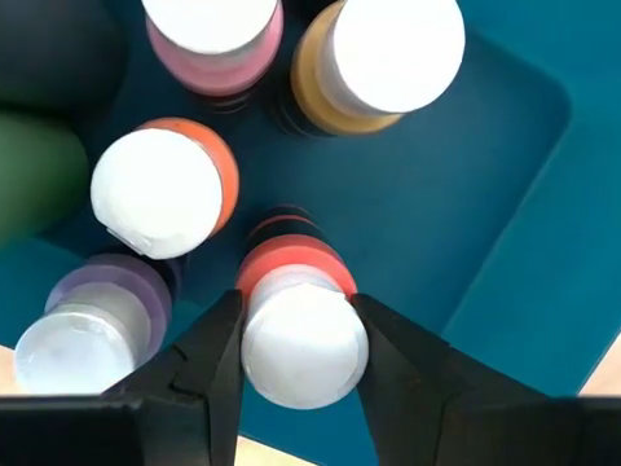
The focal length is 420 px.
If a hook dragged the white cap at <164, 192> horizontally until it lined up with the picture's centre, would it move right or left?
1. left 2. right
2.
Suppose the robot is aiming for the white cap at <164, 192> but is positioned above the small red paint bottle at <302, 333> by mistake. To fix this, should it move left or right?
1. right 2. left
2.
